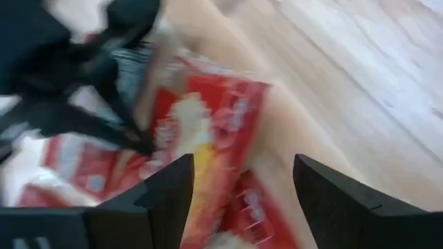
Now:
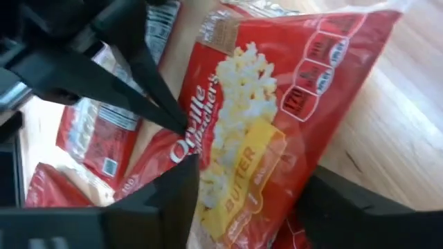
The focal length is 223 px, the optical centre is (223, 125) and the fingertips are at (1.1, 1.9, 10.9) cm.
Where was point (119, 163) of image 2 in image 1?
[103, 181]
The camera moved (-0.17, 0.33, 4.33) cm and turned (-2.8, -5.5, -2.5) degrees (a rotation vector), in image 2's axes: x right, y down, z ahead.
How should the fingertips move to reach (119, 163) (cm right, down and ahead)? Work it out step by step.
Same point in image 1: (103, 181)
Lens distortion: small
Without the rotation = (103, 181) rotated by (2.8, 5.5, 2.5) degrees = (128, 163)
Parallax in x = 128 - 119 = 9 px, too small to triangulate
Depth ≈ 17.6 cm
Right of the camera = (x - centre x) * depth / focal length = (119 - 223) * 17.6 / 223 = -8.2 cm
Down from the camera = (y - centre y) * depth / focal length = (163 - 125) * 17.6 / 223 = 3.0 cm
From the fingertips = (right, down, depth) - fingertips = (-8.2, 3.0, 17.6) - (1.1, 1.9, 10.9) = (-9.3, 1.1, 6.7) cm
Is that point where the fingertips would close? no
